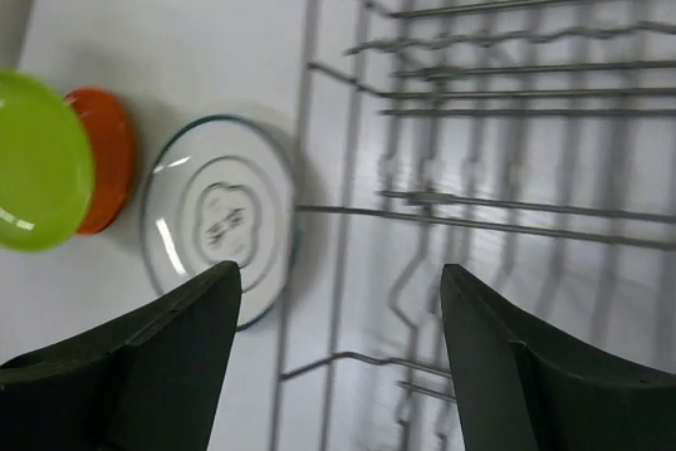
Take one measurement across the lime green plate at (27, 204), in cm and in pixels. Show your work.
Real size ≈ 14.7 cm
Opposite edges: (19, 73), (19, 249)
Size in pixels = 249 - 73 = 176 px
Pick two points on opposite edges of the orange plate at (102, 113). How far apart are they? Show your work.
Real size ≈ 13.5 cm
Opposite edges: (97, 88), (109, 223)
Size in pixels = sqrt((109 - 97)^2 + (223 - 88)^2) = 136 px
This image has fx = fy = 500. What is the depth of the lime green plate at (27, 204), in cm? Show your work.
Depth = focal length * real size / size in pixels = 500 * 14.7 / 176 = 41.8 cm
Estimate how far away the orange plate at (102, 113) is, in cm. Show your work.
Depth = focal length * real size / size in pixels = 500 * 13.5 / 136 = 49.6 cm
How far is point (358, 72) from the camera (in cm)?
36.7
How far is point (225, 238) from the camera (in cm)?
41.6
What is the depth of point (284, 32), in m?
0.402
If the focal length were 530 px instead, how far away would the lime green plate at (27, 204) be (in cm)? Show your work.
Depth = focal length * real size / size in pixels = 530 * 14.7 / 176 = 44.3 cm
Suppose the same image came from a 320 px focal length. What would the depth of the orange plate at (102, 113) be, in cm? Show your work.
Depth = focal length * real size / size in pixels = 320 * 13.5 / 136 = 31.8 cm
